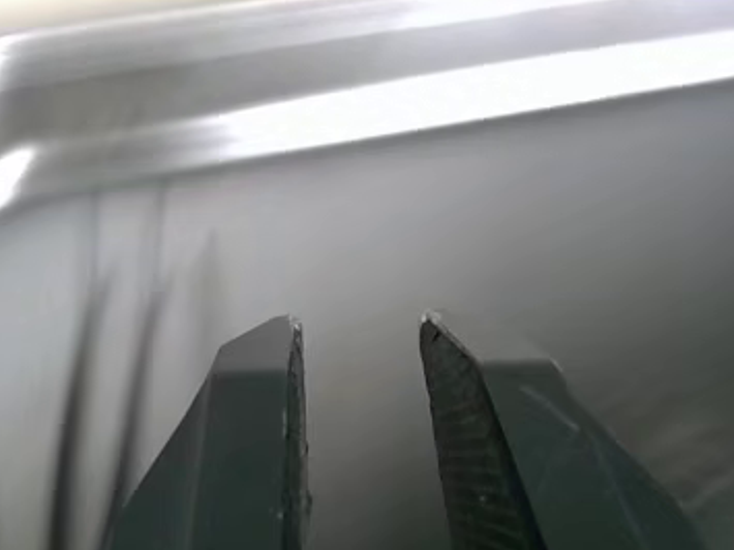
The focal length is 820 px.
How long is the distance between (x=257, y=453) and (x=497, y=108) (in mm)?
152

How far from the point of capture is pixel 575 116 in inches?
8.16

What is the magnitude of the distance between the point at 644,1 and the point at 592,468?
0.179 m

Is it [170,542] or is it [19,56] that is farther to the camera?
[19,56]

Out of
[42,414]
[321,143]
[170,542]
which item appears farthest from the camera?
[321,143]

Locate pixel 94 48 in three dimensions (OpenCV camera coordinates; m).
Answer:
(-0.062, -0.051, 0.178)

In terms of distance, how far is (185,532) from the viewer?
6.2 centimetres

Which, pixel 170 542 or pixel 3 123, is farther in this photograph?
pixel 3 123

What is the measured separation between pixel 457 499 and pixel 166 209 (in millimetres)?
112

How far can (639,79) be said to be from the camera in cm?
21.5

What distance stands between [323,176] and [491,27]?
0.060 metres

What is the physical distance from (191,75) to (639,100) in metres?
0.114

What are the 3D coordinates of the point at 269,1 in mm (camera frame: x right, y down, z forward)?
(-23, -64, 188)

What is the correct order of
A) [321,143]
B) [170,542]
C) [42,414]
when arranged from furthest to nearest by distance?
1. [321,143]
2. [42,414]
3. [170,542]

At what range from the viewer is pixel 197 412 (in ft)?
0.245

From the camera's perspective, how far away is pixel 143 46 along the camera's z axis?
182 millimetres

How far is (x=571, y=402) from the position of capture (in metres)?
0.078

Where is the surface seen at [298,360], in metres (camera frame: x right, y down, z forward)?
(-0.007, 0.009, 0.087)

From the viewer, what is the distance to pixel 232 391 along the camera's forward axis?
0.250 ft

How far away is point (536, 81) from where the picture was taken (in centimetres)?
20.9

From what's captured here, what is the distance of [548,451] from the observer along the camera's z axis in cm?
7.1

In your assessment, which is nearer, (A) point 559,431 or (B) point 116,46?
(A) point 559,431

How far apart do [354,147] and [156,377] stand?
0.074 m
